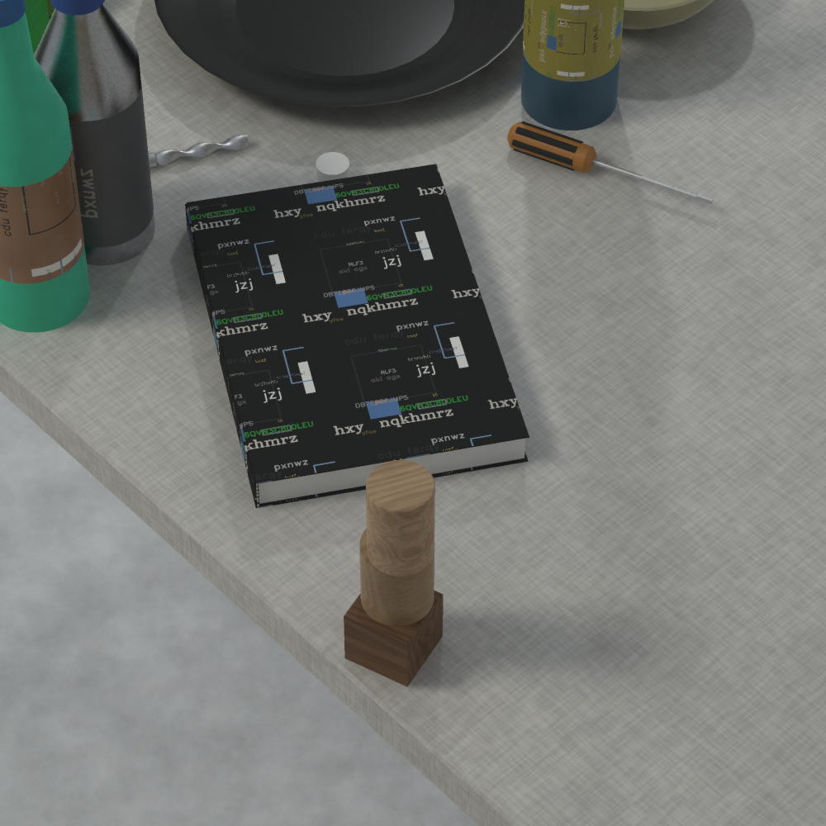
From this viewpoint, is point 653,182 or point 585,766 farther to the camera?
point 653,182

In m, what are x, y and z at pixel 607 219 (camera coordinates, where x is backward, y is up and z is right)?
(-1.617, 0.116, 0.116)

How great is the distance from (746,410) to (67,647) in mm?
1011

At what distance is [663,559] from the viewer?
1443 millimetres

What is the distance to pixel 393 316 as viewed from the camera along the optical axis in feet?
5.030

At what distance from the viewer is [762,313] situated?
1.565 meters

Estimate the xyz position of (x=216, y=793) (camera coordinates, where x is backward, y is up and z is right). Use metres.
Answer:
(-2.272, -0.320, -0.165)

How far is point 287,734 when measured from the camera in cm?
231.2

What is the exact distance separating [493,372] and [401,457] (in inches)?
3.17

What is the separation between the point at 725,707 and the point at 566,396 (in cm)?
22.7

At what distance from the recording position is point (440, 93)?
1692 millimetres

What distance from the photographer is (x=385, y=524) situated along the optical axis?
1.306 m

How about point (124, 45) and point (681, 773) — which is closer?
point (681, 773)

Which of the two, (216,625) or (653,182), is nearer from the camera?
(653,182)

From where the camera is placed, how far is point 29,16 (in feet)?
5.479

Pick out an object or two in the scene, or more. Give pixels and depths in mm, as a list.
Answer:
- cap (332, 167): 1624 mm
- screwdriver (572, 154): 1633 mm

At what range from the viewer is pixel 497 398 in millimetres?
1492

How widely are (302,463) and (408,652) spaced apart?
14.5 centimetres
